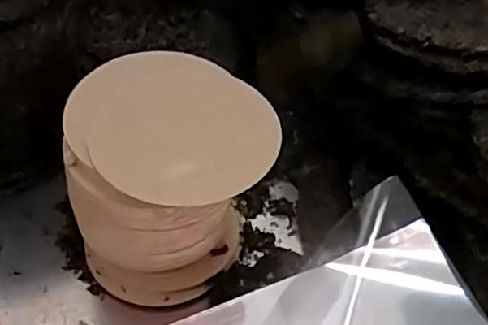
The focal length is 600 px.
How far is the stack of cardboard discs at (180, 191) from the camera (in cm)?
50.3
